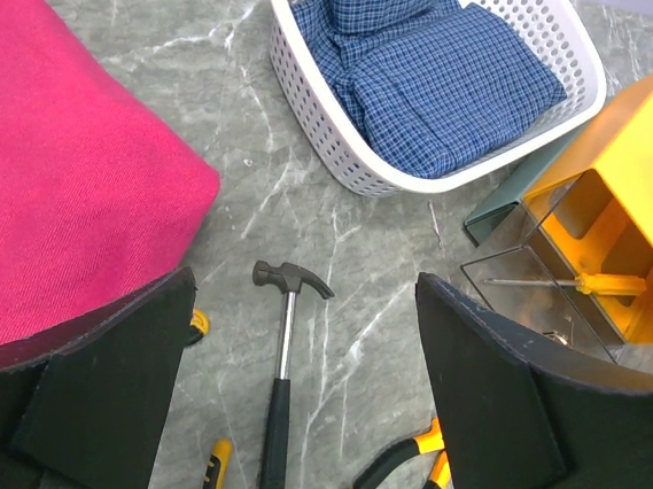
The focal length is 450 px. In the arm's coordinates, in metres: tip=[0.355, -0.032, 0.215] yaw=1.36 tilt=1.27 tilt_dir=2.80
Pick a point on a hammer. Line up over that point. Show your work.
Hammer: at (289, 277)
Where the gripper would land: (205, 342)
Offset right in the picture ≈ 0.057 m
Offset up in the picture ≈ 0.051 m
Picture right, in the arm's axes = (cos(yaw), sin(yaw)) = (cos(1.36), sin(1.36)) = (0.209, 0.978)
Picture up, in the arm's axes = (-sin(yaw), cos(yaw)) = (-0.978, 0.209)
Move = offset right * picture right + offset up * picture up = 0.057 * (0.209, 0.978) + 0.051 * (-0.978, 0.209) = (-0.038, 0.066) m
New position = tip + move = (0.355, -0.032) + (-0.038, 0.066) = (0.317, 0.034) m
Distance to move = sqrt((-0.038)^2 + 0.066^2) = 0.076 m
Already lined up (within 0.02 m)? 0.076 >= 0.02, so no
